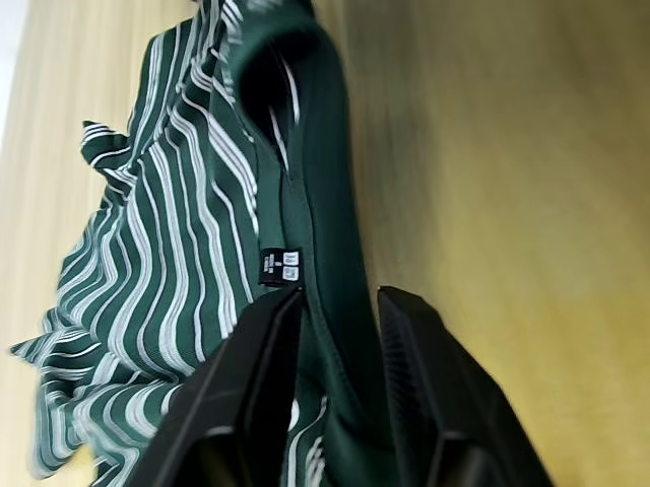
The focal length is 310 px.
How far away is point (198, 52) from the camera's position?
0.21 metres

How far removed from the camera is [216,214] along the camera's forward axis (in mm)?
177

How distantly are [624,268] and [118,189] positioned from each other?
0.32 m

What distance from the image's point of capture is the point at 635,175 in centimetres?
8.7

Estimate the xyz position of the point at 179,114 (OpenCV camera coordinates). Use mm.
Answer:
(-106, -106, 217)

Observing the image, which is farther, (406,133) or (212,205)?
(212,205)

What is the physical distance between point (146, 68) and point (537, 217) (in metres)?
0.32

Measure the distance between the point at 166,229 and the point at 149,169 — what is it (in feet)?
0.18

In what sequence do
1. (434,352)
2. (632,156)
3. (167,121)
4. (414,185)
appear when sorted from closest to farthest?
1. (434,352)
2. (632,156)
3. (414,185)
4. (167,121)

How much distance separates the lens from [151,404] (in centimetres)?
16.7

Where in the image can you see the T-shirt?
(325, 245)

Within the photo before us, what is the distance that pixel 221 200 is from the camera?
0.584 ft

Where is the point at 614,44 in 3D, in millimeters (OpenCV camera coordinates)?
(89, -69, 93)

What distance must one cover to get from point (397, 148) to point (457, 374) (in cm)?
10.0

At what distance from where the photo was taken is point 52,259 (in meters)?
0.36

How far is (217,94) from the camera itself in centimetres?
19.1

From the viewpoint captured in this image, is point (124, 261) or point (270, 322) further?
point (124, 261)

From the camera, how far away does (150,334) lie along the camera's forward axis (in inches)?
7.07
